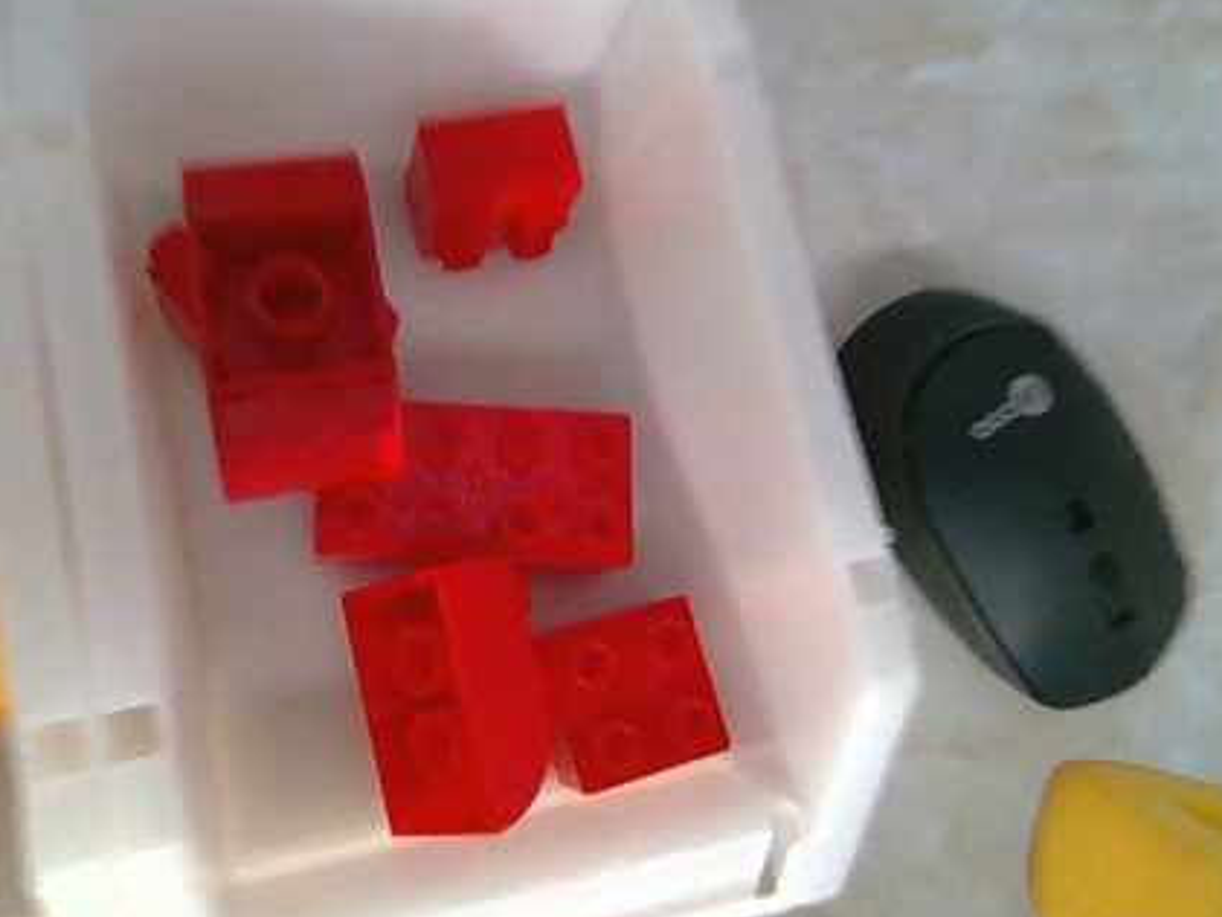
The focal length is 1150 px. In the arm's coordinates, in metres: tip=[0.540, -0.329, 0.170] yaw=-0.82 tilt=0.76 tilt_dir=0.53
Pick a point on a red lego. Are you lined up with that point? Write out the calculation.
Red lego: at (439, 636)
Spot straight below the gripper: (352, 764)
Offset right in the picture ~ 0.013 m
Offset up in the picture ~ 0.022 m
Picture right, in the arm's axes = (cos(yaw), sin(yaw)) = (cos(-0.82), sin(-0.82)) = (0.682, -0.731)
Picture up, in the arm's axes = (-sin(yaw), cos(yaw)) = (0.731, 0.682)
Move = offset right * picture right + offset up * picture up = 0.013 * (0.682, -0.731) + 0.022 * (0.731, 0.682) = (0.025, 0.006) m
New position = tip + move = (0.540, -0.329) + (0.025, 0.006) = (0.565, -0.323) m
Distance to move = sqrt(0.025**2 + 0.006**2) = 0.026 m
Lined up (within 0.02 m)? 0.026 >= 0.02, so no
